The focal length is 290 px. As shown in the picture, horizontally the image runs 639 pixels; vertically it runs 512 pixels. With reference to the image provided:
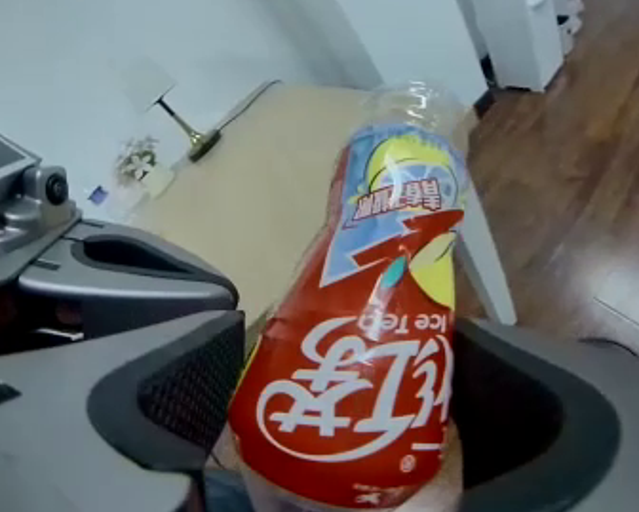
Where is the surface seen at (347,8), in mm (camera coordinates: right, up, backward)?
(75, 801, -711)

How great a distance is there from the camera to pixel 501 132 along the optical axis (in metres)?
1.062

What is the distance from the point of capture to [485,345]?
0.231 feet

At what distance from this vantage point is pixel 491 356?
0.067 m

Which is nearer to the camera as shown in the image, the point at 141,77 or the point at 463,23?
the point at 141,77

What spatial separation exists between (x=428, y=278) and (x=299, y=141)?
1.314ft

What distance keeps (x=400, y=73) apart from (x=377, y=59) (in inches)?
4.73

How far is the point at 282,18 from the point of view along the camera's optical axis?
850mm

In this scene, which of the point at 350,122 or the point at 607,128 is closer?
the point at 350,122

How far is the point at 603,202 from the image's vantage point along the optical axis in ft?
2.226

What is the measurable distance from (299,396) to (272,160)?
426mm

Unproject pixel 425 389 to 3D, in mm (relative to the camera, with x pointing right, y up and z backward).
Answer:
(26, -35, -71)

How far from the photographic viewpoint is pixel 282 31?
88.0 cm

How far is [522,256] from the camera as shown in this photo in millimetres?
817

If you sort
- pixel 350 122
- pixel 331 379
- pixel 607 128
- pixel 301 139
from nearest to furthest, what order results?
pixel 331 379
pixel 350 122
pixel 301 139
pixel 607 128

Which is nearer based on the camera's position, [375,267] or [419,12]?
[375,267]

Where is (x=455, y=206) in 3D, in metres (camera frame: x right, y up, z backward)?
(0.046, 0.015, -0.090)

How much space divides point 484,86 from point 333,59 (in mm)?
764

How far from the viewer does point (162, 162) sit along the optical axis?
3.311ft

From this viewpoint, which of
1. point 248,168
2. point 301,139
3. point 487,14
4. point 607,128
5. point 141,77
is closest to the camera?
point 301,139

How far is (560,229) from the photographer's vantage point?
2.485ft

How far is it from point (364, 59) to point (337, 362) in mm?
1103

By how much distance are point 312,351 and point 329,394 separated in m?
0.011
